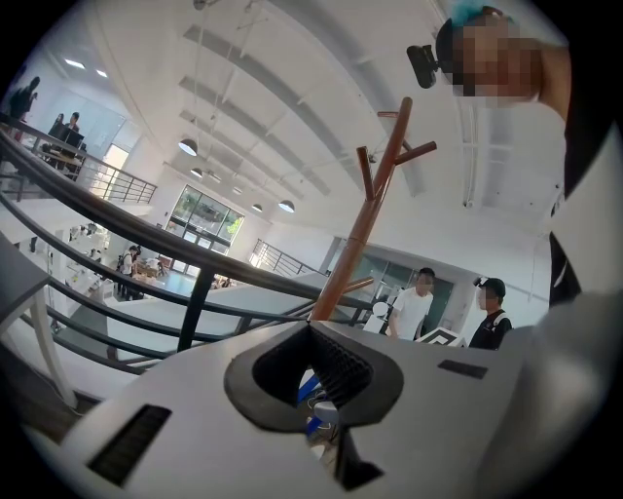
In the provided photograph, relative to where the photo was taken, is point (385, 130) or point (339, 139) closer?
point (385, 130)

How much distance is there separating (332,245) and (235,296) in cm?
323.5

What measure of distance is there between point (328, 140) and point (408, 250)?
123.46 inches

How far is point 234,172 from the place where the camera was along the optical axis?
5010mm

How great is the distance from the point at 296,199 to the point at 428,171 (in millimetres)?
4561

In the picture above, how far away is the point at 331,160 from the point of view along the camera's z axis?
3.419 metres

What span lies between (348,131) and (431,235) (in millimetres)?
2884

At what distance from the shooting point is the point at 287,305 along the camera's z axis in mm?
2773

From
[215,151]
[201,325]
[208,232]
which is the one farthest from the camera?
[208,232]

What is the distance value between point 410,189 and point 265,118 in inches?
152.01

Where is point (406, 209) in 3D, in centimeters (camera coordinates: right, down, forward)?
(246.2, -104.1, 323.5)

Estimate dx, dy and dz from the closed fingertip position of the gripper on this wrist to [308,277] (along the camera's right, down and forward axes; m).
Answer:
(-0.021, 0.495, 2.828)

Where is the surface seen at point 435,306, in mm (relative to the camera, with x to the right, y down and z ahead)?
(3954, 1756, 3572)

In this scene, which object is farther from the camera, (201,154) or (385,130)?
(201,154)

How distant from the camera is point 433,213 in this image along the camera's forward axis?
9.053 feet

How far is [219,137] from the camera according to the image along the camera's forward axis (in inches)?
135.87

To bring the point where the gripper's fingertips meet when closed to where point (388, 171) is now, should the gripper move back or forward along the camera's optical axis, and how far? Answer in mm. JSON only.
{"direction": "forward", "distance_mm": 139}

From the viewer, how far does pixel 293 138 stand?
3.189 m

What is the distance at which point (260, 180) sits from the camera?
5.342 metres

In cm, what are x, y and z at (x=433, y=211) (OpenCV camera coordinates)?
(291.8, -89.6, 276.8)

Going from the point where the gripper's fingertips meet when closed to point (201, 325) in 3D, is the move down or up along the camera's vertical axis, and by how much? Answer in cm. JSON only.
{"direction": "down", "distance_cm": 107.3}

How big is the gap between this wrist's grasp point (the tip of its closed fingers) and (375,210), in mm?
215

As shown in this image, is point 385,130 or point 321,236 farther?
point 321,236

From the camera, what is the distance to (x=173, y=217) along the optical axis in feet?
14.912

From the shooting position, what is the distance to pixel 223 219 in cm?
570.1

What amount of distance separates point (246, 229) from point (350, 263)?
646.8 cm

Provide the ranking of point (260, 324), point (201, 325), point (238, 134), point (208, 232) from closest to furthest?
point (201, 325), point (260, 324), point (238, 134), point (208, 232)
